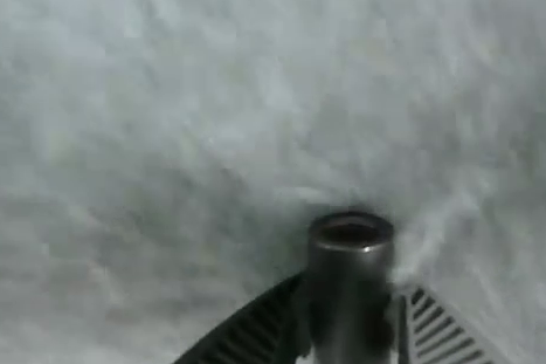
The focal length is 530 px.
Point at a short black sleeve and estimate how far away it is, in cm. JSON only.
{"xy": [350, 265], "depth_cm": 10.2}
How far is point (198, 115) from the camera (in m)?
0.098
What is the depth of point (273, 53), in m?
0.093
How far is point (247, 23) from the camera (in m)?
0.090
